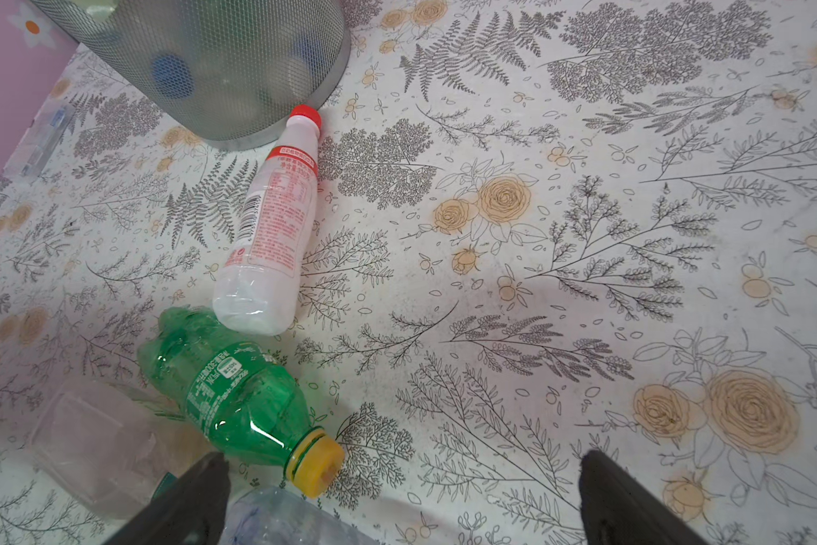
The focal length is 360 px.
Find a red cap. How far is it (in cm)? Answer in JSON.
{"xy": [301, 109], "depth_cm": 34.3}
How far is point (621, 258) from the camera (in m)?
0.237
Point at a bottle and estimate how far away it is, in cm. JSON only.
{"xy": [258, 277], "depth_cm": 24.3}
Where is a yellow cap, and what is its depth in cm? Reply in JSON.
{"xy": [315, 460], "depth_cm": 20.5}
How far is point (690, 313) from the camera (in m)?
0.214
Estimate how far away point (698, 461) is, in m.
0.189
